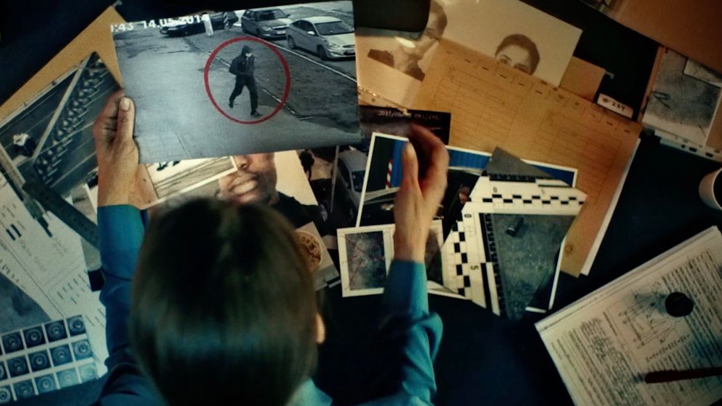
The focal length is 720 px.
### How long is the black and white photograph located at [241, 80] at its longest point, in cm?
30.3

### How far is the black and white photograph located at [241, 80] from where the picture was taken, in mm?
955

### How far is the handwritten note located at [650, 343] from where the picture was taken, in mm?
970

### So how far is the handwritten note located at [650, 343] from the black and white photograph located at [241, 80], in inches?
25.6

